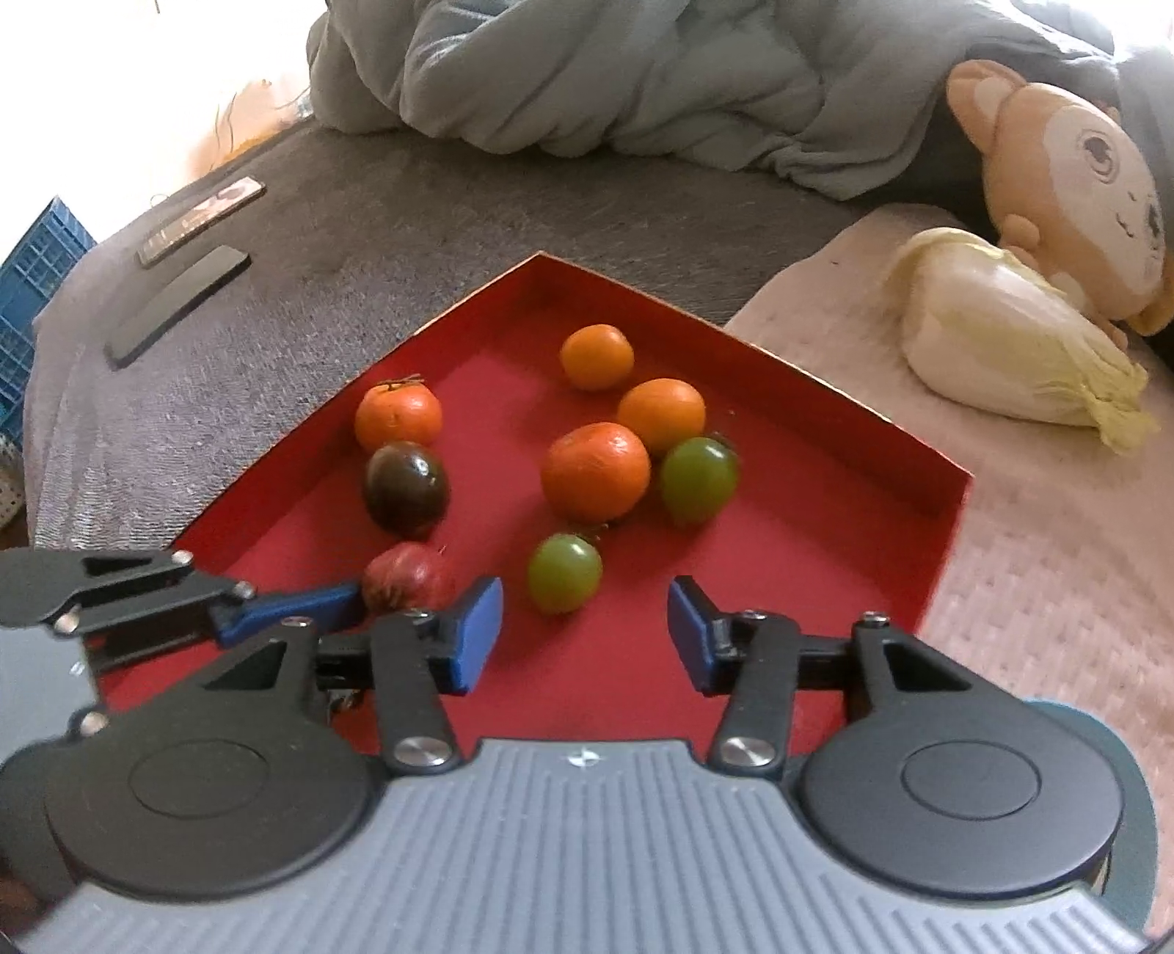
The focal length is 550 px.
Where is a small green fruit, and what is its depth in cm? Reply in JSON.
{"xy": [566, 573], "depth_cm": 18.2}
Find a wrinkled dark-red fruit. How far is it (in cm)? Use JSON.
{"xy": [408, 577], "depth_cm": 17.0}
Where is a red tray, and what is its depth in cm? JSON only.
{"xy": [947, 500], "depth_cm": 19.1}
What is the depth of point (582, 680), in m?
0.181
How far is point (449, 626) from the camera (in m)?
0.100
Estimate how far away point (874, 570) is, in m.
0.194
